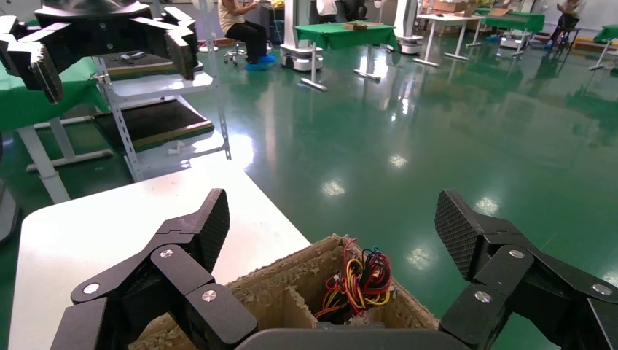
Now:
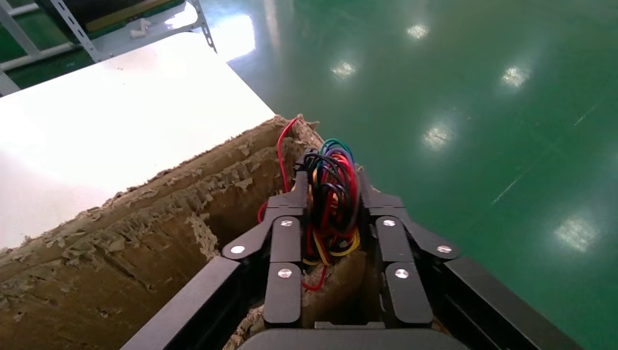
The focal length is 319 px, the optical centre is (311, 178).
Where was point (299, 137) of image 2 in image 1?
[347, 246]
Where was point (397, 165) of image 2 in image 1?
hidden
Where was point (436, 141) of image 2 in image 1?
[420, 260]
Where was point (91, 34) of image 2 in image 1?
[134, 149]
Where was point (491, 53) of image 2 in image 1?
[461, 185]
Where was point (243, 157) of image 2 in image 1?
[317, 255]
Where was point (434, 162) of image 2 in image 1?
[419, 276]
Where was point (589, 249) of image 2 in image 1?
out of view
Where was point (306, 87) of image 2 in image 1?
[305, 203]
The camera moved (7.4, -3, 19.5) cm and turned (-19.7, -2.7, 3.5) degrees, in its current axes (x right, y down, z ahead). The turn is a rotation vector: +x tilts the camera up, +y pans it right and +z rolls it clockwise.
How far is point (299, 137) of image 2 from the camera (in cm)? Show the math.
Same point in image 1: (347, 246)
Lens distortion: small
Without the rotation = (347, 246) rotated by (19.7, 2.7, -3.5) degrees = (363, 132)
Parallax in x = 363 - 299 = 64 px
Pixels from centre = 363 - 311 = 52 px
Depth = (focal length × move right - pixels from centre × move ahead) / parallax = (319 × 7.4 - 52 × 19.5) / 64 = (2360.6 - 1014) / 64 = 1346.6 / 64 = 21.0 cm
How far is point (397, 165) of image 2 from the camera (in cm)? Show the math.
Same point in image 1: hidden, so can't triangulate
Estimated depth ≈ 138.2 cm
